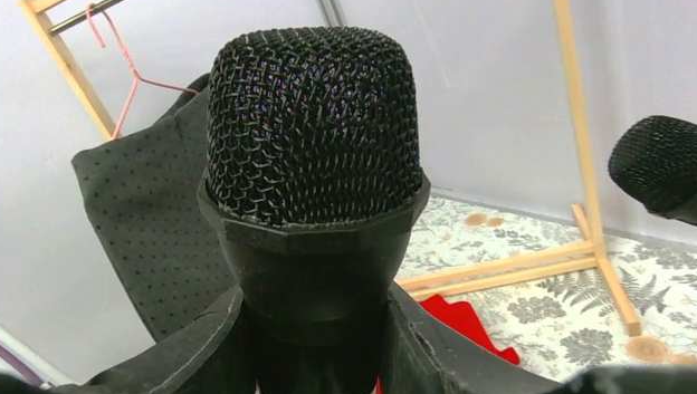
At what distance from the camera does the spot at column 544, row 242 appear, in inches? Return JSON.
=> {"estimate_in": 30.5}
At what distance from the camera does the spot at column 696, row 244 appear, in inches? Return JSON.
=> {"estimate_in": 26.0}
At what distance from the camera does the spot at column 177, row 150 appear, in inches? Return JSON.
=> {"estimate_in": 25.4}
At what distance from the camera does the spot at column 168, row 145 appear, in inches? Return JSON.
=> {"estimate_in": 24.8}
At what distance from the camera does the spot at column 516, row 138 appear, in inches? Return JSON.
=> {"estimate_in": 31.8}
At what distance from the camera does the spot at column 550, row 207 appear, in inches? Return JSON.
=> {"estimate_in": 32.7}
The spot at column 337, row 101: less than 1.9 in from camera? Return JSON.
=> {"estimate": false}
